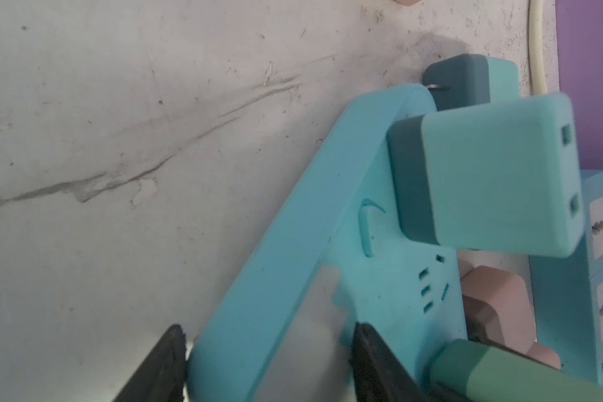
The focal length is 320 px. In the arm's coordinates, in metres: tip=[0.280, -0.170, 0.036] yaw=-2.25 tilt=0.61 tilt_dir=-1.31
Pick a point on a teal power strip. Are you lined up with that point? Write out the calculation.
Teal power strip: pixel (578, 283)
Spot straight below the gripper: (270, 348)
Error right in the picture ≈ 0.218 m
Error up in the picture ≈ -0.017 m (measured in the arm's xy plane; from this camera angle, the point appears above the landing spot)
Picture right, in the arm's axes = (cos(yaw), sin(yaw)) = (cos(-2.25), sin(-2.25)) = (-0.628, -0.778)
Picture up, in the arm's axes = (-sin(yaw), cos(yaw)) = (0.778, -0.628)
Move = error right * picture right + error up * picture up = 0.218 * (-0.628, -0.778) + (-0.017) * (0.778, -0.628) = (-0.150, -0.159) m
Target = tip + move = (0.280, -0.170) + (-0.150, -0.159) = (0.130, -0.329) m
Distance to move = sqrt((-0.150)^2 + (-0.159)^2) = 0.219 m
Lined up (within 0.02 m)? 0.219 >= 0.02, so no
